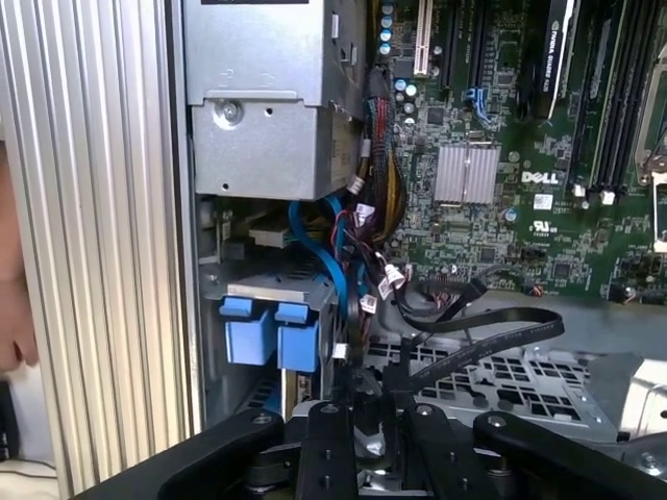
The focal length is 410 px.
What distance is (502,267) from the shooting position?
12.90 inches

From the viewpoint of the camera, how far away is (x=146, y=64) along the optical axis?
1.201 feet

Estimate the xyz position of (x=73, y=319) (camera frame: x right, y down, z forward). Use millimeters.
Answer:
(-283, 70, 443)

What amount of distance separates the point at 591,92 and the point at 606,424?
22.2 centimetres

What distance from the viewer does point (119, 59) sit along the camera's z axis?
37.0 cm

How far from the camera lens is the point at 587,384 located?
0.306 m

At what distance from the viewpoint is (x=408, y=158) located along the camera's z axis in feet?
1.055

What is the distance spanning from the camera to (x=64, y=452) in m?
0.497

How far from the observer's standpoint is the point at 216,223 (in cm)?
23.4

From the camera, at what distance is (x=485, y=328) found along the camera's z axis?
0.357 meters

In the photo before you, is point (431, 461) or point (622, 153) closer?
point (431, 461)

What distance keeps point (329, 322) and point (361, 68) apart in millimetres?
172

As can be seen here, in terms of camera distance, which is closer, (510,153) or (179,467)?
(179,467)

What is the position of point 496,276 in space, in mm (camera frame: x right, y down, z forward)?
(132, 18, 333)

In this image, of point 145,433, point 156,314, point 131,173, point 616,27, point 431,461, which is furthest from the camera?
point 145,433

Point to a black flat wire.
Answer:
(490, 343)

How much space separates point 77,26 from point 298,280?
0.332 m

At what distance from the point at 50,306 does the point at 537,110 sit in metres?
0.501
